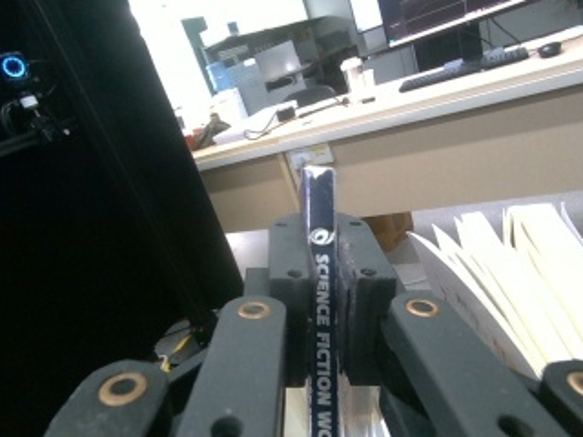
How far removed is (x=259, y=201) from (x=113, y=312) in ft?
2.42

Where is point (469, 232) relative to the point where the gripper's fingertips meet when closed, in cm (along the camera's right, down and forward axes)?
(8.5, 0.0, 9.0)

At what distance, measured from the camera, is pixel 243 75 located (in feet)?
15.28

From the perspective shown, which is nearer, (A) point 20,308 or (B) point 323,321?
(B) point 323,321

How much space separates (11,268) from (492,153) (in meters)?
1.55

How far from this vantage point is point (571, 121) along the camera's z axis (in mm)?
1206

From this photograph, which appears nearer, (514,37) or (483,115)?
(483,115)

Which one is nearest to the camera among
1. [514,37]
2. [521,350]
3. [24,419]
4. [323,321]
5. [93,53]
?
[323,321]

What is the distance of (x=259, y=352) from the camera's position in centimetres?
6.0

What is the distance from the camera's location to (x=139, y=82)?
1.29m

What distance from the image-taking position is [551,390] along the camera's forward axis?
5.6 cm

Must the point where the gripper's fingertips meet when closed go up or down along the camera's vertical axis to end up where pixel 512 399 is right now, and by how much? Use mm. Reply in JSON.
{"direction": "down", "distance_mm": 17}

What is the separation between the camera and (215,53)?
15.517 feet

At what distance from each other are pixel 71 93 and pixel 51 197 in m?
0.34

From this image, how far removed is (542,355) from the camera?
12.8 centimetres

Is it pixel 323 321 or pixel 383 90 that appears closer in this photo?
pixel 323 321

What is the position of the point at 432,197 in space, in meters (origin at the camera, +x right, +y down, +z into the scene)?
(0.519, -0.077, 1.478)

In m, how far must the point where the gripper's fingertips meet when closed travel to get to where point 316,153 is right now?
1.45

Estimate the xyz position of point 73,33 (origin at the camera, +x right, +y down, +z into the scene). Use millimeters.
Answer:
(-697, -592, 1235)

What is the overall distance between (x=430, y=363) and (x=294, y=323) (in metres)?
0.03

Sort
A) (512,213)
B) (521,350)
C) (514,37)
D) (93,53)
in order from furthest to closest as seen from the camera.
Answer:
(514,37)
(93,53)
(512,213)
(521,350)

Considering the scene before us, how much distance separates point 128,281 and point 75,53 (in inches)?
32.27

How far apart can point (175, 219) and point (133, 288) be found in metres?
0.33

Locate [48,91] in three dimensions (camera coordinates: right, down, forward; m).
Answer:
(-0.767, -0.400, 1.216)

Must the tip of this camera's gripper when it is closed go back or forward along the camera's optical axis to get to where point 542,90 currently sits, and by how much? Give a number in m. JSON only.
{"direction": "forward", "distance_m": 1.061}

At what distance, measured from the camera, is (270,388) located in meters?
0.05

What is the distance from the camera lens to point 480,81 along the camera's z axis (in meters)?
1.30
